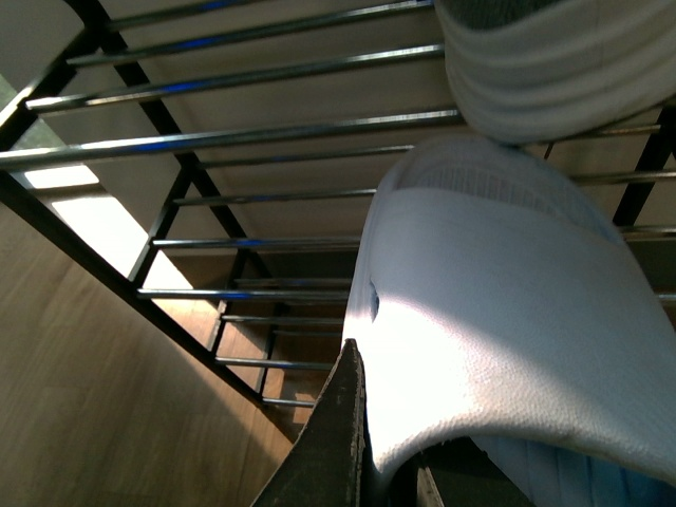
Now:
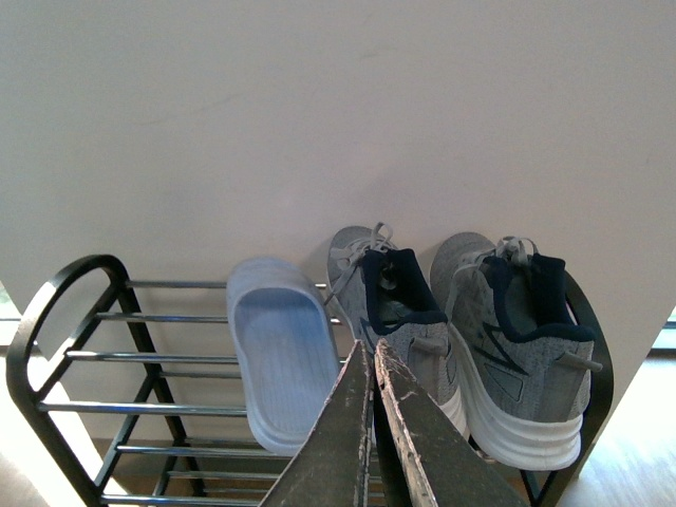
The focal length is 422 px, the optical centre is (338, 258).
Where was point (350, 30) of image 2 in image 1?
out of view
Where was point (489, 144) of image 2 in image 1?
out of view
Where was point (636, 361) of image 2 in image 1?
out of view
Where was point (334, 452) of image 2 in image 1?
on the gripper
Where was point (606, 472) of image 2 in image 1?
out of view
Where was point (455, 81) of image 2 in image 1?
out of view
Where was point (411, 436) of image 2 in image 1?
on the gripper
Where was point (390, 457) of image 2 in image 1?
on the gripper
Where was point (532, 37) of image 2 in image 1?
out of view
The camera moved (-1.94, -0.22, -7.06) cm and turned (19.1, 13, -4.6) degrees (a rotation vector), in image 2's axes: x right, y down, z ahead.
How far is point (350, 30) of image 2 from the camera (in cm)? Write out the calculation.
Match in image 1: out of view, so can't triangulate
Depth ≈ 38.6 cm
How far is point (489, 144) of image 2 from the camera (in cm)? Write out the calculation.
Match in image 1: out of view, so can't triangulate
Depth ≈ 44.1 cm
